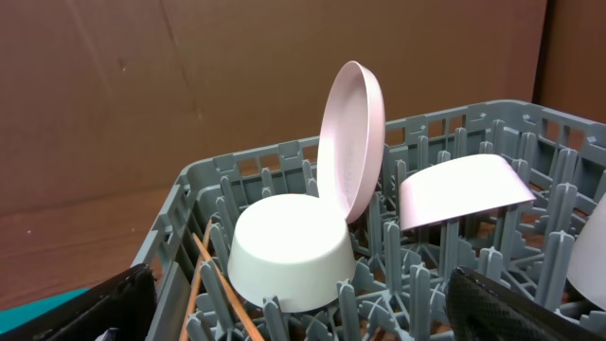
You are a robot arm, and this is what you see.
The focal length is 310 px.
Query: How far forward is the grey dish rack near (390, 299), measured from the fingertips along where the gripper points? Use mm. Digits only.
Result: 135
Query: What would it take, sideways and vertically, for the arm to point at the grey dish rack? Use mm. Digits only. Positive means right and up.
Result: (82, -155)
